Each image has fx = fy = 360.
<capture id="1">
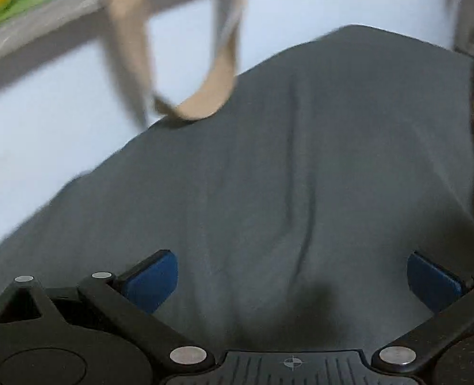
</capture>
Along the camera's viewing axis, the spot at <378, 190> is 23.2 cm out.
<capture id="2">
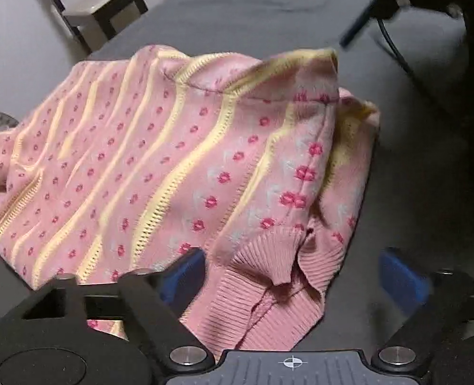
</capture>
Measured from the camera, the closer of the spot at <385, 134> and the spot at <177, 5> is the spot at <385, 134>.
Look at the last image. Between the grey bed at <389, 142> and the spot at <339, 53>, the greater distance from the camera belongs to the spot at <339, 53>.
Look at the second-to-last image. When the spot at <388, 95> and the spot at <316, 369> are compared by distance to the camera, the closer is the spot at <316, 369>.
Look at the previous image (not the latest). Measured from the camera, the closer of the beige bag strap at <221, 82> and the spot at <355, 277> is the spot at <355, 277>.
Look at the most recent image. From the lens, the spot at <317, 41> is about 37.4 cm away.
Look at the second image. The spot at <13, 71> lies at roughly 127.7 cm from the camera.
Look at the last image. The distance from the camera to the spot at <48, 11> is 125.9 cm.
